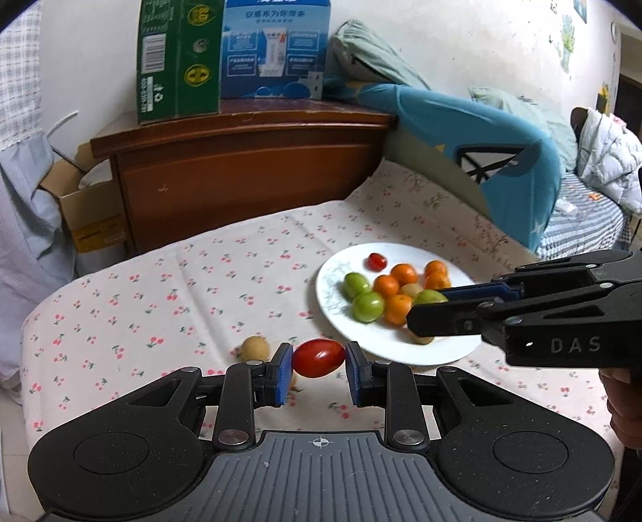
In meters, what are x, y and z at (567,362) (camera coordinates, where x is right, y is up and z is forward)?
(0.089, -0.031, 0.078)

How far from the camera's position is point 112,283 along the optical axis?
305 mm

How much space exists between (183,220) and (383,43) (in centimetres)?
66.6

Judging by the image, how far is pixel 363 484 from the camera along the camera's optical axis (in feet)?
0.152

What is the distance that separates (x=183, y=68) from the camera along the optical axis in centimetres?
28.1

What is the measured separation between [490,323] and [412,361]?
0.494ft

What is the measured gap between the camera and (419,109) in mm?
419

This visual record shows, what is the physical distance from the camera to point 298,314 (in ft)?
1.021

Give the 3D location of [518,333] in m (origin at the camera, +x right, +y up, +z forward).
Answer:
(0.073, -0.021, 0.092)

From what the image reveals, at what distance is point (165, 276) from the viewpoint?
0.329 meters

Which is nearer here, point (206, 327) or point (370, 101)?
point (206, 327)

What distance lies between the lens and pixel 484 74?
90.6 cm

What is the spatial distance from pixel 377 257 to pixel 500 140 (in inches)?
9.32

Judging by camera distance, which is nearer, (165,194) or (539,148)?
(539,148)

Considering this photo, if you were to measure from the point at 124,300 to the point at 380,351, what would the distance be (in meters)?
0.284

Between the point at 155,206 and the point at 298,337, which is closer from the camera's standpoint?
the point at 298,337

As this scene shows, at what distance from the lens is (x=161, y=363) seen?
24.1cm
